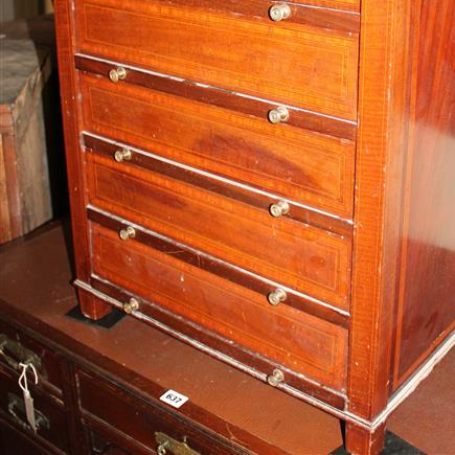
Is the cabinet drawer below at (226, 309) more than 3 meters from where the picture was taken? Answer yes or no.
no
Depth to the spot at pixel (393, 323), please.
It's roughly 1.42 meters from the lens.
Q: distance between the cabinet drawer below at (226, 309) and the spot at pixel (158, 296)?
approx 0.13 meters
How far away from the viewer does the spot at pixel (158, 296) sit?
The spot at pixel (158, 296) sits about 1.62 meters away.
How far is the spot at pixel (159, 271) from me, looking through this camera?
Depth: 1.60 meters.
what is distance between the spot at pixel (159, 271) and the spot at pixel (236, 153)
About 0.25 meters, straight-line.
